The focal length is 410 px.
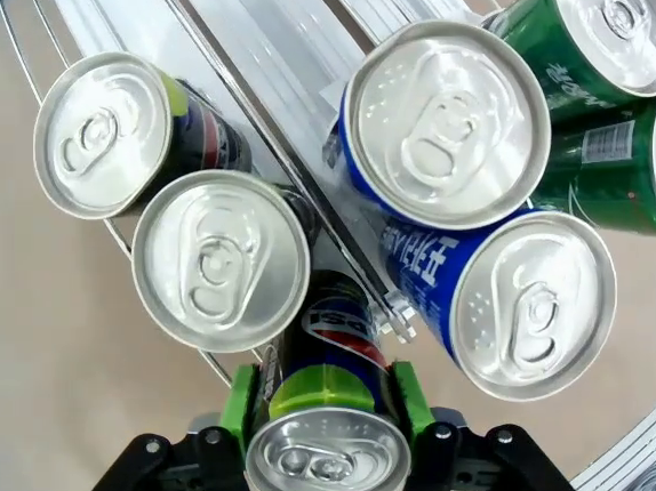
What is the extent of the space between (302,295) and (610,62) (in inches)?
4.41

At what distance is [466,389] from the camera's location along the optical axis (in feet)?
0.824

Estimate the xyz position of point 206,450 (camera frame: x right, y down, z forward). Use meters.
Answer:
(-0.031, 0.052, 0.093)

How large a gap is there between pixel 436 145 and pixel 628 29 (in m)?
0.078

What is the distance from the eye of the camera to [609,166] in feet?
0.372

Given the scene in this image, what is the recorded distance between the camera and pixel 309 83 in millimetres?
221

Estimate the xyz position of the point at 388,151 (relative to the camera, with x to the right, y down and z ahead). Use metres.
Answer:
(0.014, -0.022, 0.092)

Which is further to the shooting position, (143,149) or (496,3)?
(496,3)

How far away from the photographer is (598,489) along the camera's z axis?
0.417 metres

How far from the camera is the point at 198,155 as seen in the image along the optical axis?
13.3 centimetres

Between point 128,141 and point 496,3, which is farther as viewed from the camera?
point 496,3

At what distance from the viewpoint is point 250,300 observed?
0.370 feet

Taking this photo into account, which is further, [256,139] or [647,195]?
[256,139]

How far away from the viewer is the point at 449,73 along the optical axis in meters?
0.090

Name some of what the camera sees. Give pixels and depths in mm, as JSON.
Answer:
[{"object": "black can", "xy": [328, 348], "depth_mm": 129}]

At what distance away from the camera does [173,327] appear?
0.377ft

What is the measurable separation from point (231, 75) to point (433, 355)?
210 millimetres

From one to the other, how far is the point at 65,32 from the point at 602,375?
46.5cm
